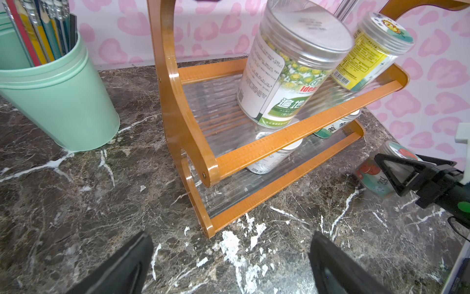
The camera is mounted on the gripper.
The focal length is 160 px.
the white-lidded jar at pixel 384,40 from gripper fingertips:
32.5 centimeters.
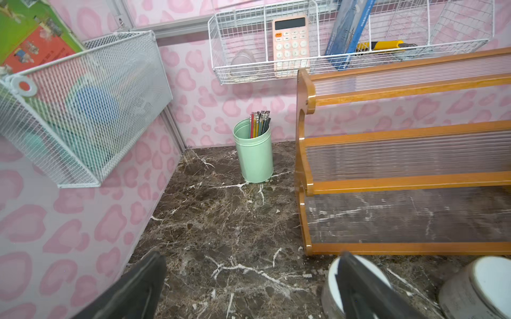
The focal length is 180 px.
the white-lidded container at pixel 330,296 from gripper fingertips:
23.6 centimeters.
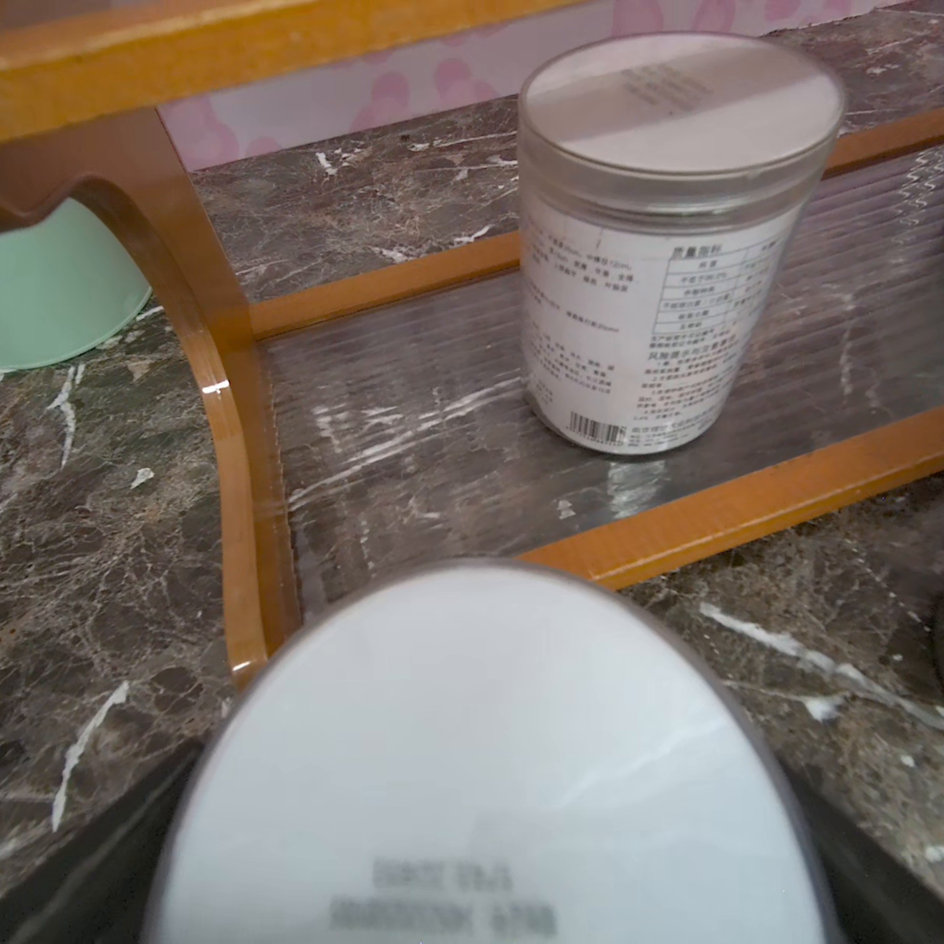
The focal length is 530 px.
the white-lidded jar at pixel 678,132 from gripper fingertips:
14.3 centimeters.
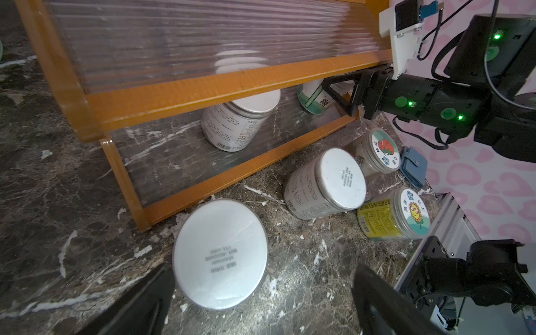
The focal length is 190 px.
the white-lidded jar at pixel 324,187 from gripper fingertips:
17.2 centimeters.
